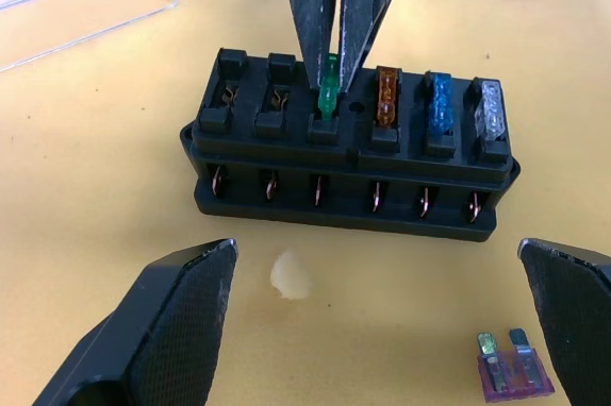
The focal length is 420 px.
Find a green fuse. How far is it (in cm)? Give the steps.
Position in the image: (330, 85)
Endpoints: (324, 119), (336, 54)
Size in the image = sqrt((336 - 324)**2 + (119 - 54)**2) = 66 px
Actual size ~ 1.9 cm
Depth = focal length * actual size / size in the image = 420 * 1.9 / 66 = 12.1 cm
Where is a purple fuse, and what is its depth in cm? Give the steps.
Position in the image: (515, 372)
Endpoints: (509, 331), (519, 398)
Size in the image = sqrt((519 - 509)**2 + (398 - 331)**2) = 68 px
Actual size ~ 1.8 cm
Depth = focal length * actual size / size in the image = 420 * 1.8 / 68 = 11.1 cm
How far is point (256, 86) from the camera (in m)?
0.122
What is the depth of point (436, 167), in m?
0.115
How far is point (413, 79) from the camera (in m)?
0.129
